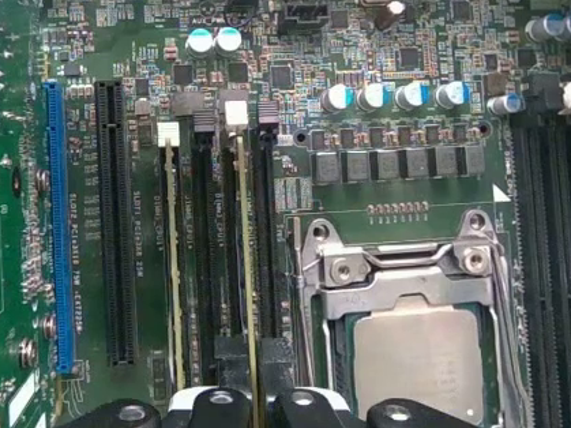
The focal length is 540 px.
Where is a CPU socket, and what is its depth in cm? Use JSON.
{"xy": [417, 353], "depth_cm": 17.7}
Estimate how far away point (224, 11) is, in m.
0.184
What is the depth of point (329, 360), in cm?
17.7
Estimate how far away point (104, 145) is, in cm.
17.3
